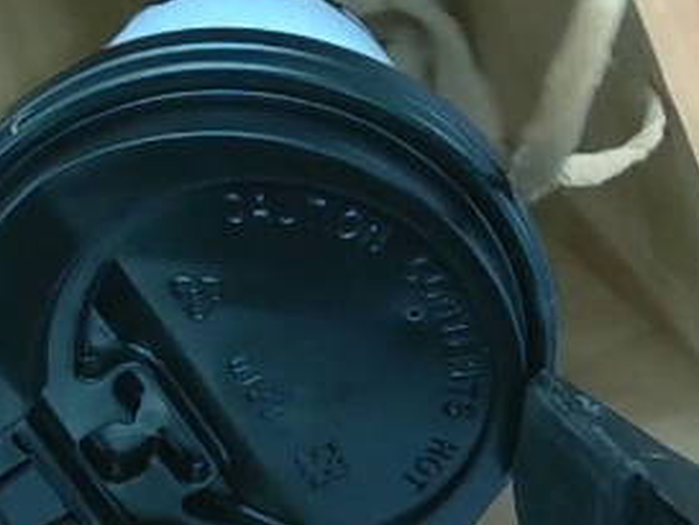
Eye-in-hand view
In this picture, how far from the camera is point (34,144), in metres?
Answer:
0.129 metres
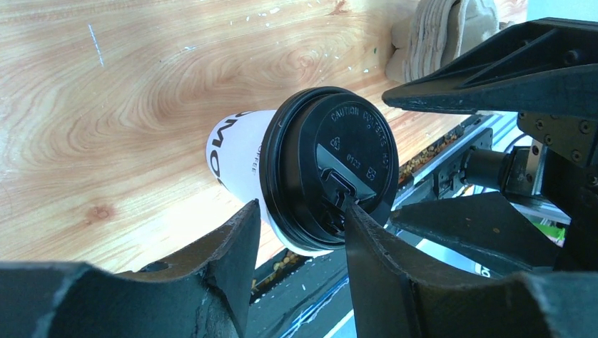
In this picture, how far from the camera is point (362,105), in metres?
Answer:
0.162 metres
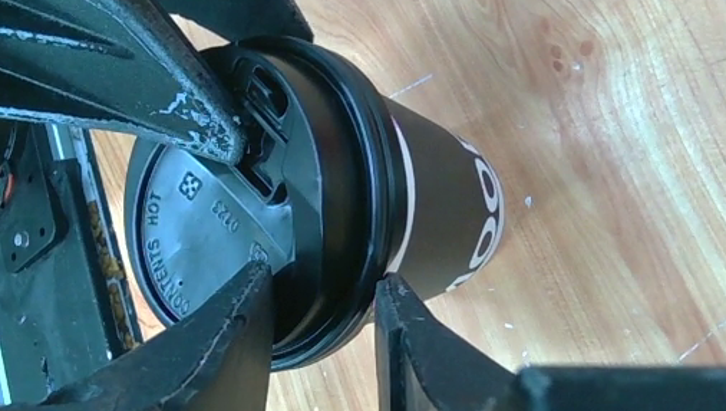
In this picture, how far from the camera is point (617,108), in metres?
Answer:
0.216 metres
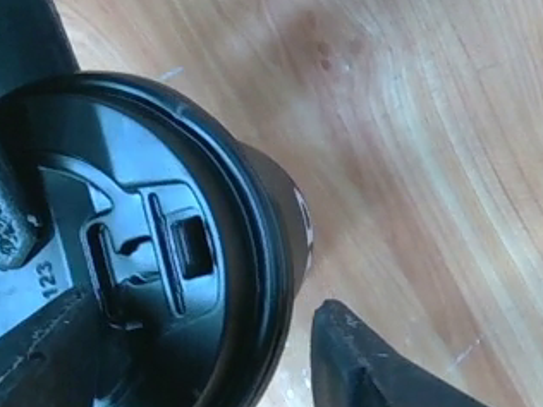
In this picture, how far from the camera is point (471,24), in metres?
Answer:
0.243 metres
